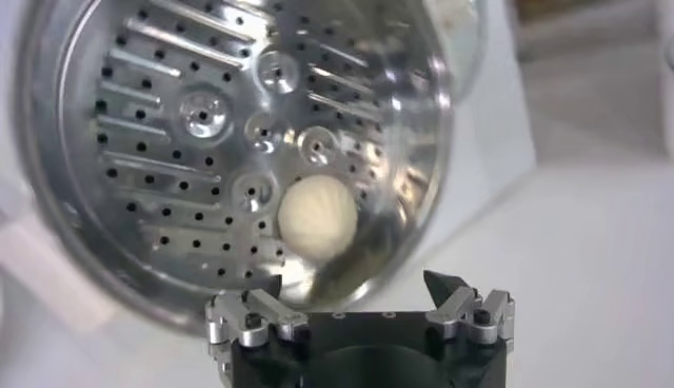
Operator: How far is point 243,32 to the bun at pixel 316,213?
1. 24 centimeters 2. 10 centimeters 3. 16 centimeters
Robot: 3
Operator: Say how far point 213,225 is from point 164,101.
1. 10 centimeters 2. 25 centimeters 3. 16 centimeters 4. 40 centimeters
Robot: 1
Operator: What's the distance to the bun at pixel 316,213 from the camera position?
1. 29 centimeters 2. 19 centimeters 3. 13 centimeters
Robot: 1
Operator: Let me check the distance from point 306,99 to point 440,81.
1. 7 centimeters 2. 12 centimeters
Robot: 2
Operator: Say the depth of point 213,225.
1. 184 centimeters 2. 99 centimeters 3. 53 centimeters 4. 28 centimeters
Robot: 4
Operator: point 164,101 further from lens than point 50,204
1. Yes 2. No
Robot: 1
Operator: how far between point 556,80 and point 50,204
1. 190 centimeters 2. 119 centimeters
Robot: 2
